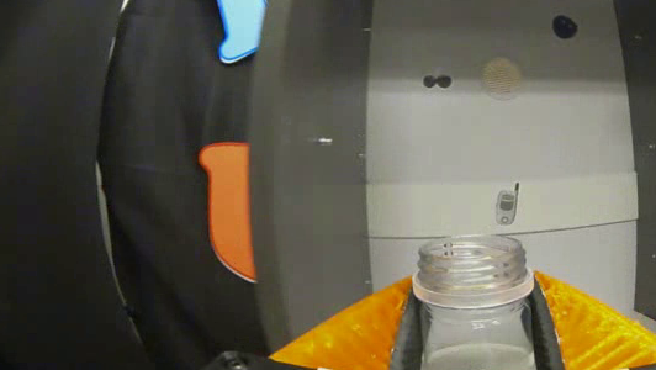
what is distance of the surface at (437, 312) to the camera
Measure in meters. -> ~0.115 meters
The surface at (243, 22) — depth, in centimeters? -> ~83.1 centimeters
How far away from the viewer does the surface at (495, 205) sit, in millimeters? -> ~475 millimeters
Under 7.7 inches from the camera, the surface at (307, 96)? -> No
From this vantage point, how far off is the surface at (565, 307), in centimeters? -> ~10.3 centimeters
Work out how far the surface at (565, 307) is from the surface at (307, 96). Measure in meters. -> ~0.213 meters
